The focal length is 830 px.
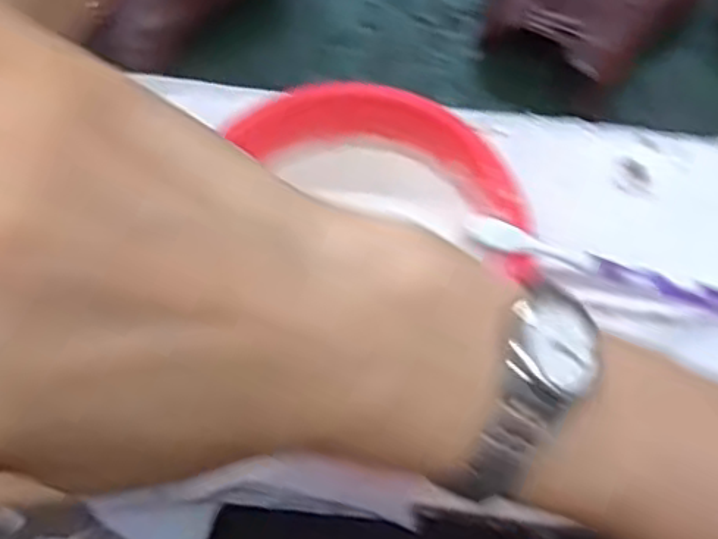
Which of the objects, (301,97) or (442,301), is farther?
(301,97)

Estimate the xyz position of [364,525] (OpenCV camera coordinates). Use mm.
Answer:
(4, 151, 512)

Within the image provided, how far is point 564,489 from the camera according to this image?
0.191m

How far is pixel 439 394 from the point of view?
0.589 ft

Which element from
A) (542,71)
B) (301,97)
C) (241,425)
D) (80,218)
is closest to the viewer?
(80,218)

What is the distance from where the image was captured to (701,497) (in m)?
0.208

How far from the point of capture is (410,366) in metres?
0.177

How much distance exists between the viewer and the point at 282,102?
464 millimetres

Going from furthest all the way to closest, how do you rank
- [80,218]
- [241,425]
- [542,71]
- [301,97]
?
1. [542,71]
2. [301,97]
3. [241,425]
4. [80,218]

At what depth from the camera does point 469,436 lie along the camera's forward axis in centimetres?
18.2

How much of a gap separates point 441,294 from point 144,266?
6.4cm

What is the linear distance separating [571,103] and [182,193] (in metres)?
0.454

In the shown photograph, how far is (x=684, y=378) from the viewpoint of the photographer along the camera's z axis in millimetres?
206

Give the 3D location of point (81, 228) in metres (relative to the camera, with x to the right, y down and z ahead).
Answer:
(-0.044, -0.007, 0.135)

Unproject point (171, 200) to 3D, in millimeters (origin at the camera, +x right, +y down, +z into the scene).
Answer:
(-33, -12, 149)

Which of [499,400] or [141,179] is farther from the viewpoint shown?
[499,400]

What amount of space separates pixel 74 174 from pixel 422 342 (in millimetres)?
79

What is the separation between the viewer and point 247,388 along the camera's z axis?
163 millimetres

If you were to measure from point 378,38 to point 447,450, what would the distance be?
0.489 meters

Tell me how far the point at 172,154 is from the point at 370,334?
5.4 centimetres

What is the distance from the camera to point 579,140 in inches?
20.43

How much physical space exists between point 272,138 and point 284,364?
1.051 ft

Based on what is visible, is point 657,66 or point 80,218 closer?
point 80,218
